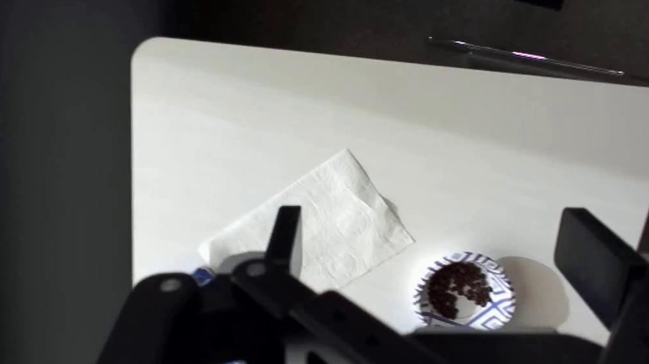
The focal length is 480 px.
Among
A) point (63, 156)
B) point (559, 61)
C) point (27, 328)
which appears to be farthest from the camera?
point (559, 61)

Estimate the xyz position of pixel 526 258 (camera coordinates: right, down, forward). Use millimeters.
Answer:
(306, 116, 714)

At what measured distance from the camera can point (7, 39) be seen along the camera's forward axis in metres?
0.910

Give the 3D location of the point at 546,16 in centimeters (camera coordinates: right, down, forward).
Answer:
(59.5, -44.4, 124.7)

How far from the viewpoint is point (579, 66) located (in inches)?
49.63

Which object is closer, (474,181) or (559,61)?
(474,181)

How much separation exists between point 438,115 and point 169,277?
0.598 metres

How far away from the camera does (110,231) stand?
3.372 feet

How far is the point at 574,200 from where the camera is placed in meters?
0.684

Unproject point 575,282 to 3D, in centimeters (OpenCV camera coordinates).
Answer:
(7.9, 3.1, 14.7)

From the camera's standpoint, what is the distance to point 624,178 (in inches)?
26.34

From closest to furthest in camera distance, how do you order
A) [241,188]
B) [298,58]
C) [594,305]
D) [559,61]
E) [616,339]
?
[616,339], [594,305], [298,58], [241,188], [559,61]

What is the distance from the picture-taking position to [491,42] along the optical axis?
1.280 metres

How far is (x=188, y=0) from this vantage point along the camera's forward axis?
95.3cm

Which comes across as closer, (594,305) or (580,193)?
(594,305)

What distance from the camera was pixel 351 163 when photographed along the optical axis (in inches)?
27.03

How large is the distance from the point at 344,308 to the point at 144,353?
0.123 ft

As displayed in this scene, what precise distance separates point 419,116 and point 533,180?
19.2 centimetres

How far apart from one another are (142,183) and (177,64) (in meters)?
0.189

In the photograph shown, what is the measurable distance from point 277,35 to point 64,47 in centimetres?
56.7

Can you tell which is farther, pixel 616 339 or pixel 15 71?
pixel 15 71

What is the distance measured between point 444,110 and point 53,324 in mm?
1003

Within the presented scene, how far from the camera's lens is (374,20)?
1291mm
